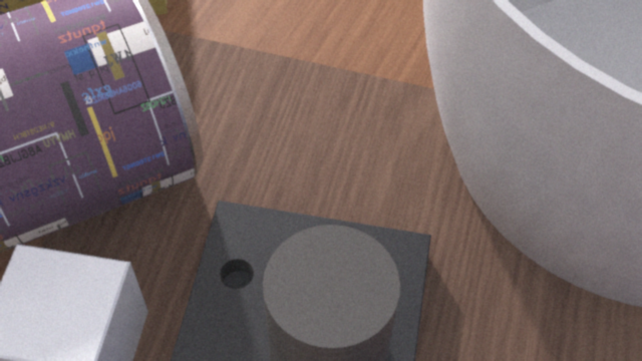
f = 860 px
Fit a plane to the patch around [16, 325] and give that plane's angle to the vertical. 90°.
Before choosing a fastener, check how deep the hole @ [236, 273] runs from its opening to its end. 9 mm.
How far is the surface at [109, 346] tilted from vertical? 0°.
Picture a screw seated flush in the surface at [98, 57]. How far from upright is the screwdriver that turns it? 23°.
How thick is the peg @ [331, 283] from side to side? 37 mm.
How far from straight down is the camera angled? 34°.
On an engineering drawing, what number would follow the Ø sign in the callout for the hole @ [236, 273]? 11 mm.
